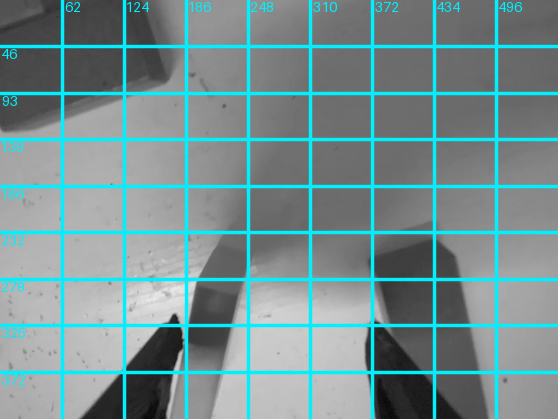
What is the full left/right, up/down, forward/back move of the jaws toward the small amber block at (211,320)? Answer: left: 1.8 centimeters; up: 0.3 centimeters; forward: 0.4 centimeters
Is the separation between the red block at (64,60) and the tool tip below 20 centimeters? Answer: yes
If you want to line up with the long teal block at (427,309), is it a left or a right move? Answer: right
